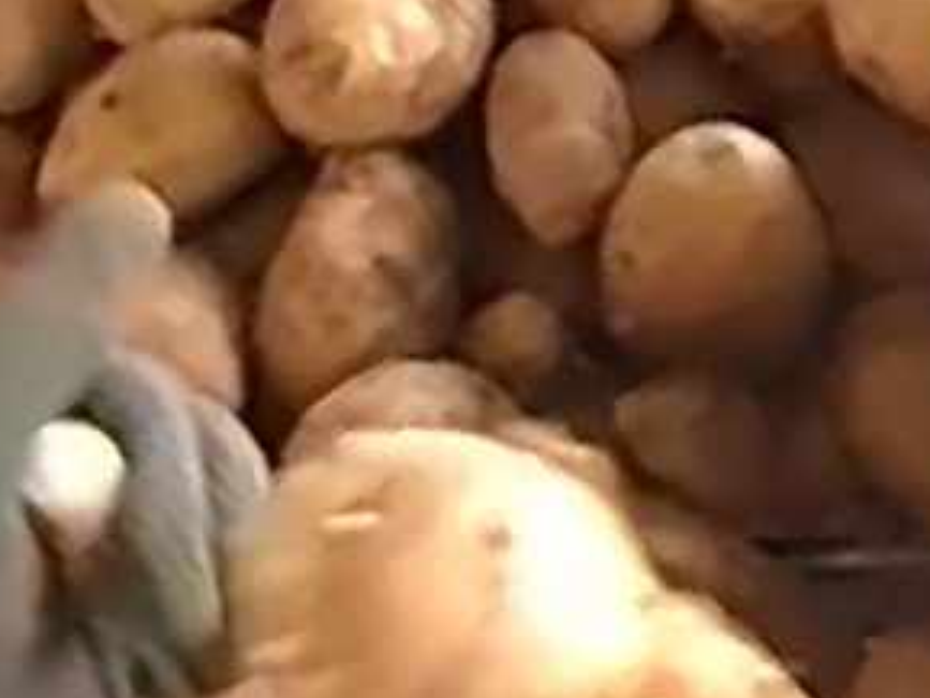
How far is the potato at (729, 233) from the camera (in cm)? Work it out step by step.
Opposite edges: (715, 123), (715, 367)
Real size: about 7.3 cm
Size in pixels = 367 - 123 = 244 px
Focal length: about 2390 px
Distance from the camera = focal length * real size / size in pixels = 2390 * 7.3 / 244 = 71.5 cm
